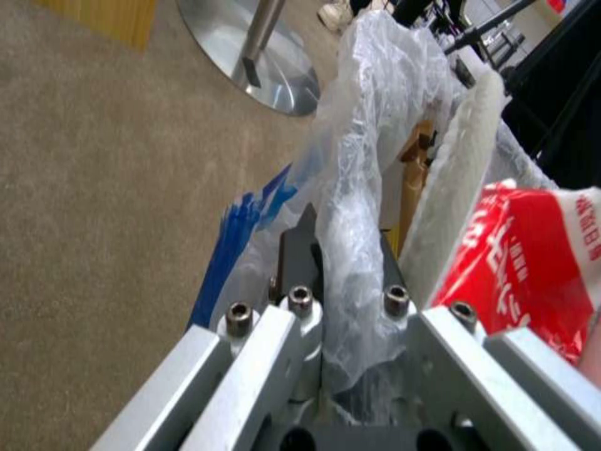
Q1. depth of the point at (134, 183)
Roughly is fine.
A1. 0.57 m

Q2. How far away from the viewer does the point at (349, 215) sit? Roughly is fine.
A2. 0.10 m

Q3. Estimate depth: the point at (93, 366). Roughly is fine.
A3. 0.42 m

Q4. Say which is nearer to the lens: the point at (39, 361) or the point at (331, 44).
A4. the point at (39, 361)

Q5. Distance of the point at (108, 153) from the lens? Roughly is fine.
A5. 0.57 m

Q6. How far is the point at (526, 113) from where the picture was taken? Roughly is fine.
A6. 1.05 m

